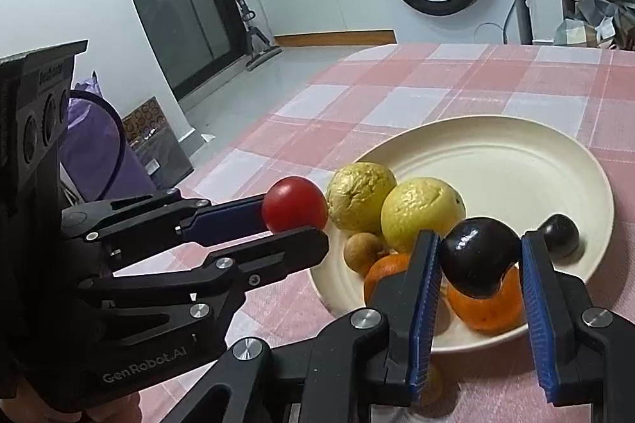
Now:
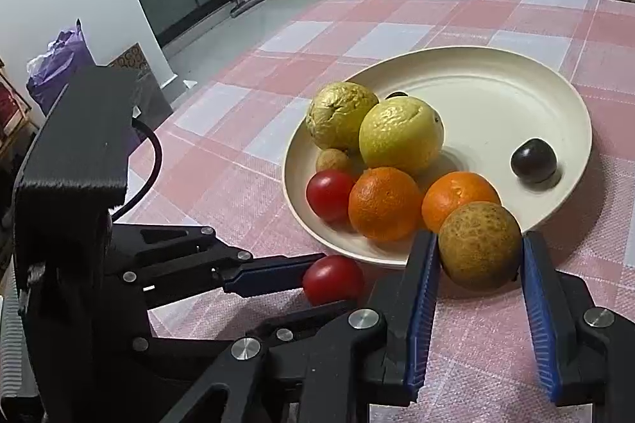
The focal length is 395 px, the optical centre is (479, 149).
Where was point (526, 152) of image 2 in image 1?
[548, 229]
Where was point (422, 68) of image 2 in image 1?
[439, 140]
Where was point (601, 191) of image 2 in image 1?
[624, 262]
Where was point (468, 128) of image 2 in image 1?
[488, 202]
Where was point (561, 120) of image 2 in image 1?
[581, 190]
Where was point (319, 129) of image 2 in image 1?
[339, 217]
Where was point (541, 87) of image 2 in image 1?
[560, 156]
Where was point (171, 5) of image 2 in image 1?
[186, 58]
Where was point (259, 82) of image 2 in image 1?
[277, 151]
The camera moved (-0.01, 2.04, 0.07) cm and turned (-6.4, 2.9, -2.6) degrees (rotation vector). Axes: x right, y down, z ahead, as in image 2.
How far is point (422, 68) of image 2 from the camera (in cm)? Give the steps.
In image 1: (439, 140)
Lens distortion: small
Without the rotation = (439, 140) rotated by (6.4, -2.9, 2.6) degrees = (420, 93)
Shift in y = 93 - 68 = 25 px
Pixels from centre = 93 - 149 = -56 px
Depth = (focal length × move down - pixels from centre × move ahead) / shift = (395 × 2.04 - (-56) × 0.07) / 25 = (805.8 - (-3.92)) / 25 = 809.72 / 25 = 32.4 cm
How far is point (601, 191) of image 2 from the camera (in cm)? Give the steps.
In image 1: (624, 262)
Lens distortion: too large to triangulate
Estimated depth ≈ 22.6 cm
